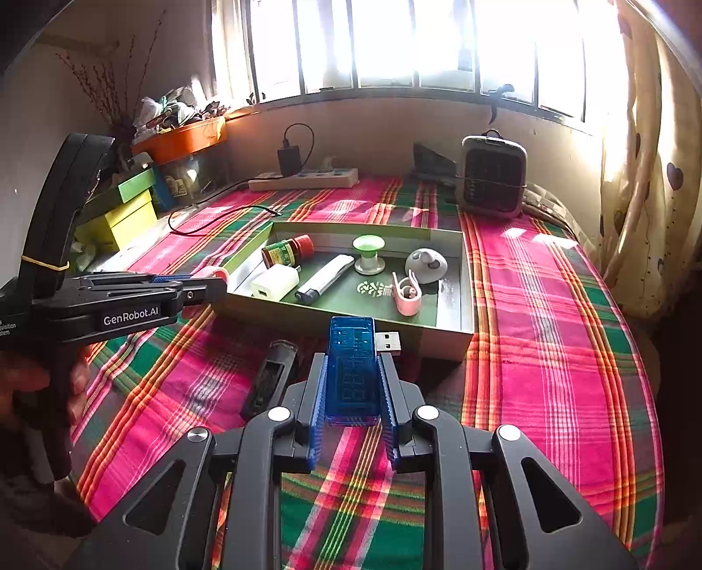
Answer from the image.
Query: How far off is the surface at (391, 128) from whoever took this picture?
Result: 52.5 cm
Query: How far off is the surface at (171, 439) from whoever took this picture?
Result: 15.2 cm
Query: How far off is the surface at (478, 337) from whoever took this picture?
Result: 21.3 cm
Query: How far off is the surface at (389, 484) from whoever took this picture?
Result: 13.2 cm
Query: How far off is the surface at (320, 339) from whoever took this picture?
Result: 22.5 cm
